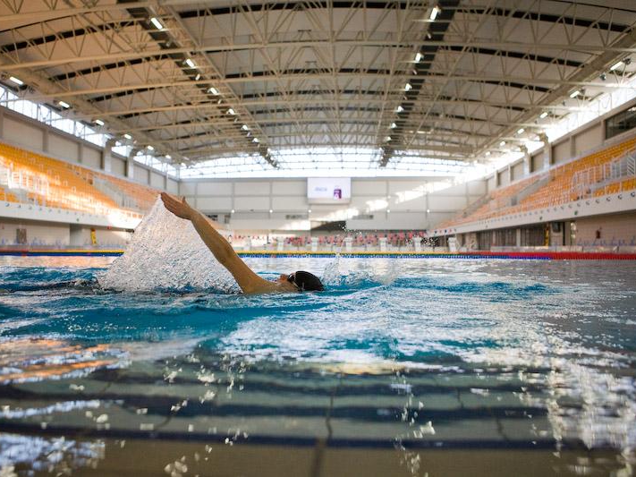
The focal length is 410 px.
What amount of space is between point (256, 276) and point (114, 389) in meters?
3.13

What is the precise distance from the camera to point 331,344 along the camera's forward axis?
2.35m

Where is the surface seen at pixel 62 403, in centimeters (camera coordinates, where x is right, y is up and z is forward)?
(-85, -54, 132)

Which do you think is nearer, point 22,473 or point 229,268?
point 22,473

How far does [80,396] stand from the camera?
1386 mm

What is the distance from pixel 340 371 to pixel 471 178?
3930cm

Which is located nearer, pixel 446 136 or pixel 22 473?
pixel 22 473

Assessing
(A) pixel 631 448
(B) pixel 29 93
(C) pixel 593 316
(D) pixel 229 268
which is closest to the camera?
(A) pixel 631 448

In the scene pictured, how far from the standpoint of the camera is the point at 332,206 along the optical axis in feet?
124

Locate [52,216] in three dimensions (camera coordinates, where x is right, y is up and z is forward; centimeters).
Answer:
(-1191, 100, 1793)

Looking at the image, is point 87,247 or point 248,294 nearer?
point 248,294

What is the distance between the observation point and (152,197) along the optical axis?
31.9 meters

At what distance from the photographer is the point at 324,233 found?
38.0m

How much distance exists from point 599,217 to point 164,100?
73.8ft

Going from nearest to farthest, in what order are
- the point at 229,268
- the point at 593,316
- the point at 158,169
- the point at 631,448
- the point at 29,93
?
1. the point at 631,448
2. the point at 593,316
3. the point at 229,268
4. the point at 29,93
5. the point at 158,169

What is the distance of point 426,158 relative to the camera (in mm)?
36265

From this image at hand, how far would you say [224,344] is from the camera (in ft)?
7.61

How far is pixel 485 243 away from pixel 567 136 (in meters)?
9.60

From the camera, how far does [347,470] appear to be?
3.15 feet

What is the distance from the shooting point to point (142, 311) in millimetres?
3332

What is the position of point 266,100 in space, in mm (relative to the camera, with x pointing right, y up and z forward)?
(-2480, 6544, 19351)

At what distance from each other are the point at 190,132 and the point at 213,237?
2701 centimetres

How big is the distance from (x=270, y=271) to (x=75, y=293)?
20.6 feet
